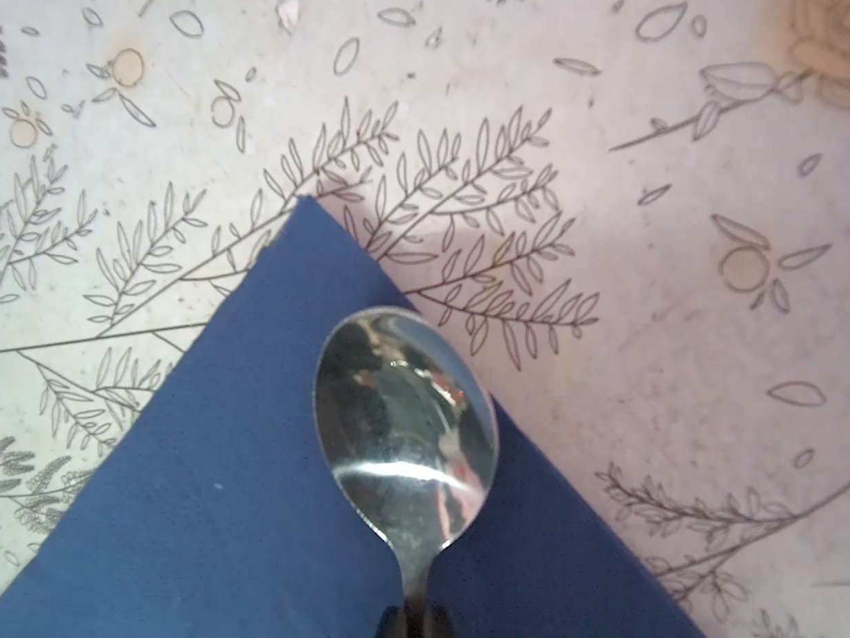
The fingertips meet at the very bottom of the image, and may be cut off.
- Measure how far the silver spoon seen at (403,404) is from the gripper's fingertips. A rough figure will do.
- 5 cm
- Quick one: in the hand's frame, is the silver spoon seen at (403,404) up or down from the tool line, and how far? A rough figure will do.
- 4 cm up
